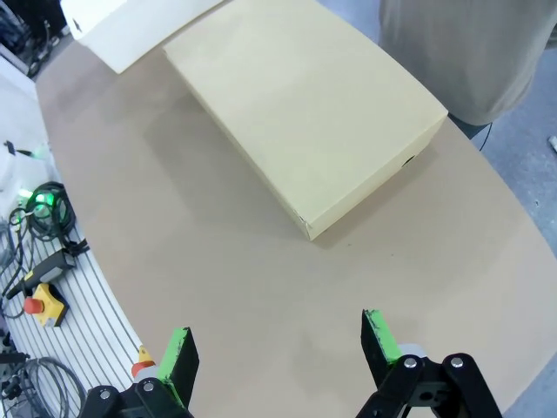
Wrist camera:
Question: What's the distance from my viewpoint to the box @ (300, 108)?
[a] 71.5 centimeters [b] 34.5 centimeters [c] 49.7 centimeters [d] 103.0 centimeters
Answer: [b] 34.5 centimeters

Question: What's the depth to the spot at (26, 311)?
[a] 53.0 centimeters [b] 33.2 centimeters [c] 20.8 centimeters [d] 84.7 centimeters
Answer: [a] 53.0 centimeters

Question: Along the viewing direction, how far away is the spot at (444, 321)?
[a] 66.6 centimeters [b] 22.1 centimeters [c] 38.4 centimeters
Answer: [c] 38.4 centimeters

